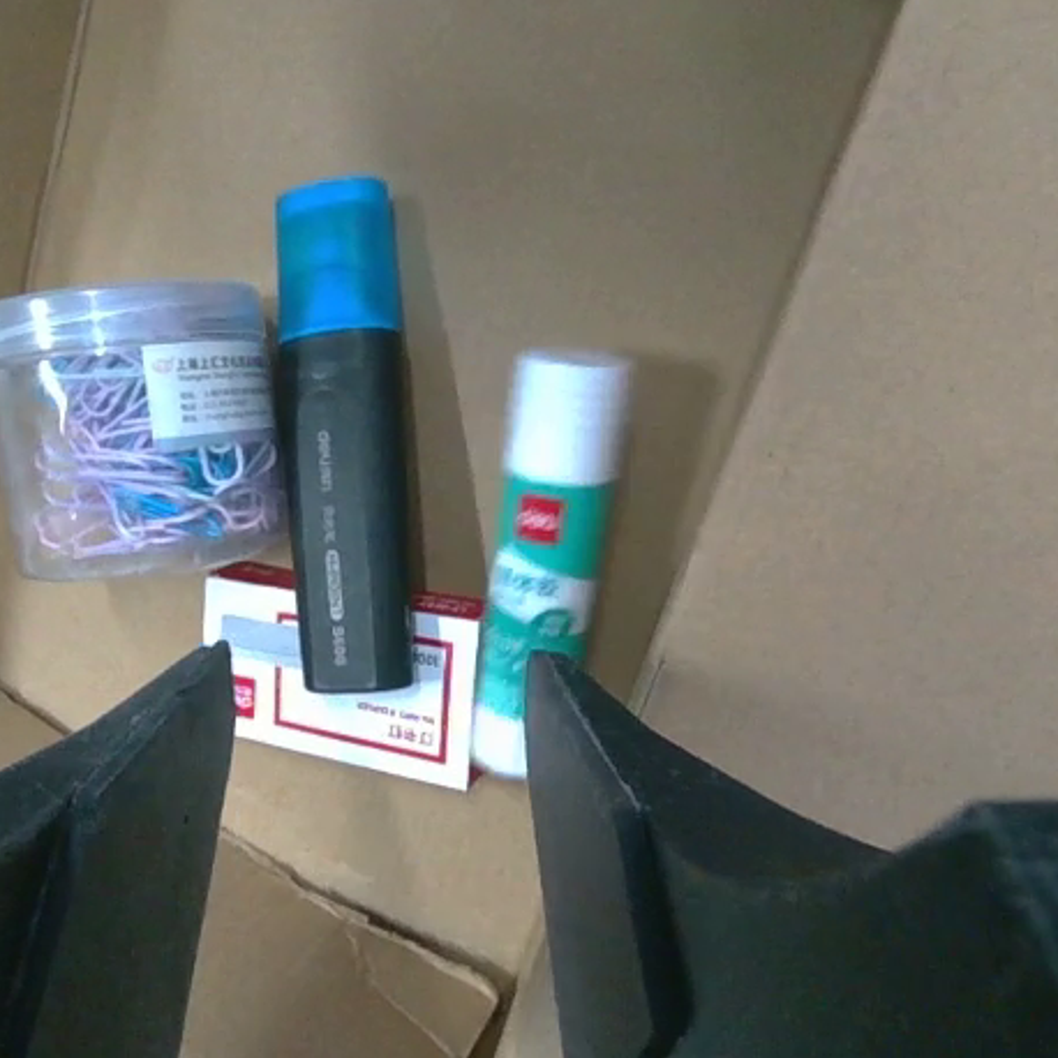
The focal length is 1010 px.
the blue cap broader than 0.01 m
True or false?
True
From the camera, how far is the blue cap, in meters? Answer in a sentence.
The camera sees the blue cap at a depth of 0.203 m.
Between the green-and-white glue stick and the box @ (391, 733), what's closest to the camera? Answer in a sentence.
From the camera's viewpoint, the closer of the green-and-white glue stick and the box @ (391, 733) is the green-and-white glue stick.
